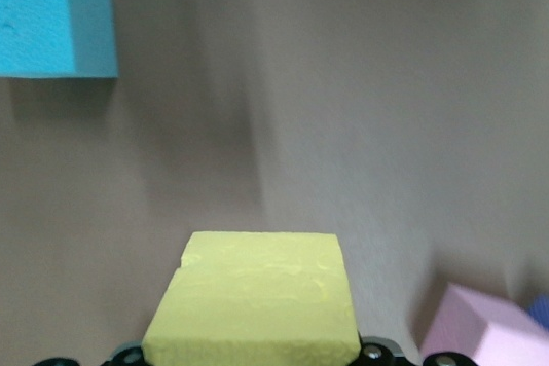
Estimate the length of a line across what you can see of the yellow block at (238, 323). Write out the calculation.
Actual size ≈ 5.8 cm
Edges: (151, 323), (355, 323)
Size in pixels = 355 − 151 = 204 px
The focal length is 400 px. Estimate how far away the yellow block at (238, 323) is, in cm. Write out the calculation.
Depth = focal length × actual size ÷ size in pixels = 400 × 5.8 ÷ 204 = 11.4 cm
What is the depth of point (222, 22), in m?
0.265
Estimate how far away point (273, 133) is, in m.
0.280
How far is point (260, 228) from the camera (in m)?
0.292
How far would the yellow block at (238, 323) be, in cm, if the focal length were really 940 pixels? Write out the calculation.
Depth = focal length × actual size ÷ size in pixels = 940 × 5.8 ÷ 204 = 26.7 cm
